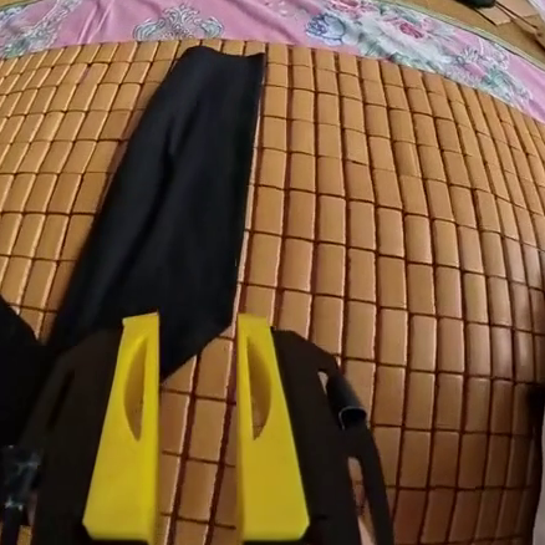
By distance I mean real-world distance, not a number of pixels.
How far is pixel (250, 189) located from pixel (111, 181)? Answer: approximately 105 millimeters
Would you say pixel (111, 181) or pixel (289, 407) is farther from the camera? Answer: pixel (111, 181)
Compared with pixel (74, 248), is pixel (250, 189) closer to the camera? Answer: no
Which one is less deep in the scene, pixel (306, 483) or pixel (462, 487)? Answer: pixel (306, 483)
